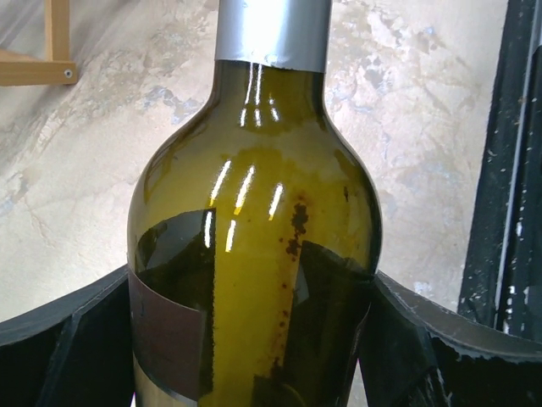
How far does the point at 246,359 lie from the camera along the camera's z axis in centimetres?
8.1

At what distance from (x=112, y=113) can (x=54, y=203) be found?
9.7 cm

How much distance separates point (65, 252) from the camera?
0.919 feet

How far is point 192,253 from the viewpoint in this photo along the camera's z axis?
0.078 meters

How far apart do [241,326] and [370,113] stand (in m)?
0.261

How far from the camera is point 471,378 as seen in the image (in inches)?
2.37

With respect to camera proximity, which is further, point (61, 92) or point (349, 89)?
point (61, 92)

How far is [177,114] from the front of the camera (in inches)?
12.88

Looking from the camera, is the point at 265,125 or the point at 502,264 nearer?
the point at 265,125

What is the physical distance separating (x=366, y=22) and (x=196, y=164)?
13.09 inches

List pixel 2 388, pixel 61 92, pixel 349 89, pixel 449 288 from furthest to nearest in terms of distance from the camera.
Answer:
pixel 61 92 → pixel 349 89 → pixel 449 288 → pixel 2 388

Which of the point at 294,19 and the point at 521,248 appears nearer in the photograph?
the point at 294,19

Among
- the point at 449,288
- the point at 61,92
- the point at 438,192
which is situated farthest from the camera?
the point at 61,92

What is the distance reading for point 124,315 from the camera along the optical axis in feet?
0.366

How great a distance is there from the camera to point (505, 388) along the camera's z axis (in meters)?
0.052

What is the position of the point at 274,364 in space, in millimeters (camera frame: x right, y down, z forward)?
(1, 36, 82)

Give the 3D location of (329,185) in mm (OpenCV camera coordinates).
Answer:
(13, -4, 82)

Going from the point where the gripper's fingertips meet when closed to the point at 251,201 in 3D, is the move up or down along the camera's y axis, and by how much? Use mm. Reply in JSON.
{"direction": "up", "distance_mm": 26}

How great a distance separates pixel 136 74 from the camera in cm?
35.5

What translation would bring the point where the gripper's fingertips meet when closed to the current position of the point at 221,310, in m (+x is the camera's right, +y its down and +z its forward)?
(-0.003, -0.002, -0.070)

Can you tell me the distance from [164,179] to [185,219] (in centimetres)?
1.2

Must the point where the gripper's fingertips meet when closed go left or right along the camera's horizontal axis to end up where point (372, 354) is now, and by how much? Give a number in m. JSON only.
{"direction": "right", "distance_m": 0.040}

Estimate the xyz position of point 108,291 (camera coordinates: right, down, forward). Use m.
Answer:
(-0.046, 0.025, 0.103)

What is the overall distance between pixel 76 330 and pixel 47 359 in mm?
11

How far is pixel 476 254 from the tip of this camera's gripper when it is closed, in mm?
174

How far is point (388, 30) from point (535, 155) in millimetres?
169

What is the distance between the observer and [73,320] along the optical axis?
8.4 cm
